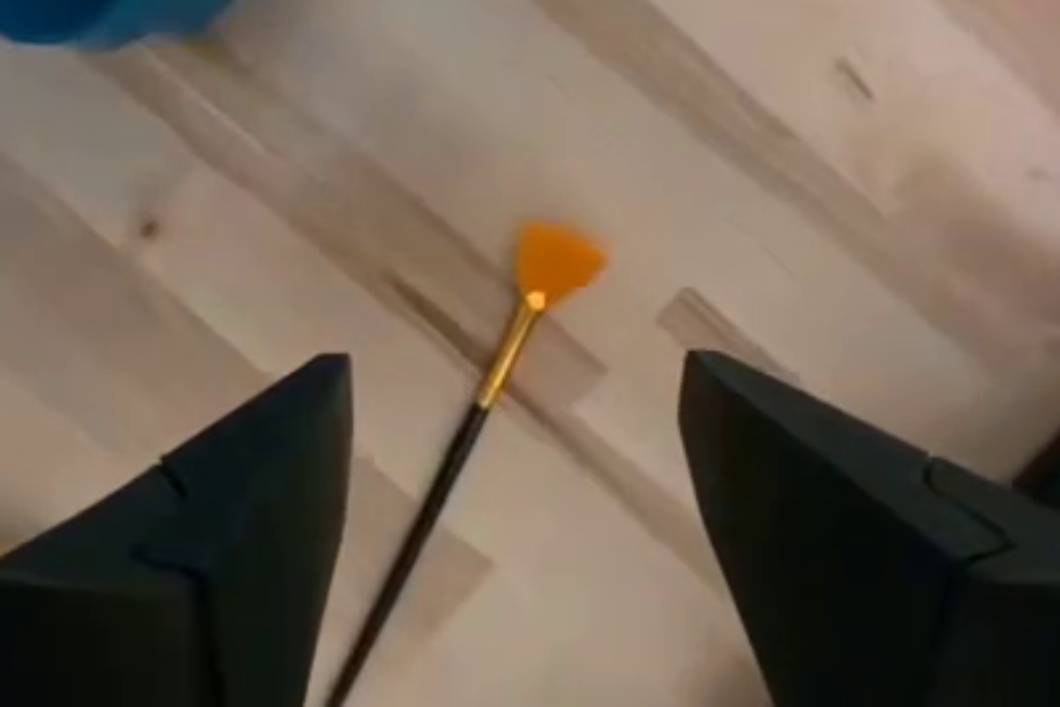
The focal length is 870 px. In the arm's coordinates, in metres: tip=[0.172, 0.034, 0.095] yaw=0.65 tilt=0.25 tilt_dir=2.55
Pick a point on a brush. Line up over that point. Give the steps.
Brush: at (556, 264)
Going straight down, the gripper lands at: (533, 269)
Gap right in the image ~ 0.006 m
Gap up in the image ~ 0.001 m
Image right, in the arm's axes = (cos(yaw), sin(yaw)) = (cos(0.65), sin(0.65)) = (0.796, 0.605)
Image up, in the arm's axes = (-sin(yaw), cos(yaw)) = (-0.605, 0.796)
Move = gap right * image right + gap up * image up = 0.006 * (0.796, 0.605) + 0.001 * (-0.605, 0.796) = (0.004, 0.004) m
Target = tip + move = (0.172, 0.034) + (0.004, 0.004) = (0.176, 0.038) m
Distance to move = sqrt(0.004**2 + 0.004**2) = 0.006 m
Lined up already (within 0.02 m)? 0.006 < 0.02, so yes
